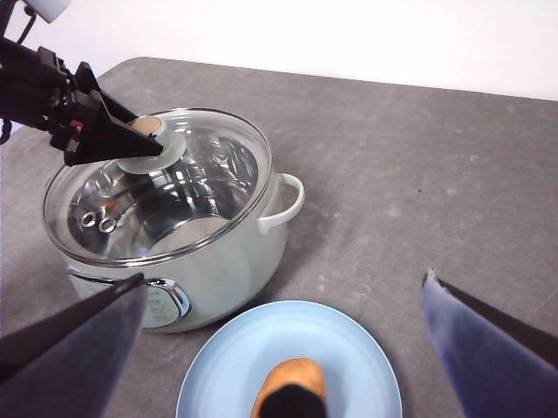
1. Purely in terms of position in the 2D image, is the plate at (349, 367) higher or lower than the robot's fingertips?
The plate at (349, 367) is lower in the 2D image.
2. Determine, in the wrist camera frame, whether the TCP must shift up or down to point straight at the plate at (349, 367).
That's a move down.
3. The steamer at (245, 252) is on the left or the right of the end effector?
I'm going with left.
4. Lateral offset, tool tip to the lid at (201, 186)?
Around 4.3 in left.
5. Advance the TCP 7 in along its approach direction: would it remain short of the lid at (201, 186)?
Yes
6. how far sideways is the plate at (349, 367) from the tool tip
Roughly 2.4 in right.
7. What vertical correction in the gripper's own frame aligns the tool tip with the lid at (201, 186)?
The TCP, moving up or down in the tool frame to center on the lid at (201, 186), needs to go 3.5 in down.
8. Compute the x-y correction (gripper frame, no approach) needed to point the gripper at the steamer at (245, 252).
Move the gripper 1.5 in left and 4.3 in down.
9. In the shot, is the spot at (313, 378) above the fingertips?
No.
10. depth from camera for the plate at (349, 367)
15.2 in or so.
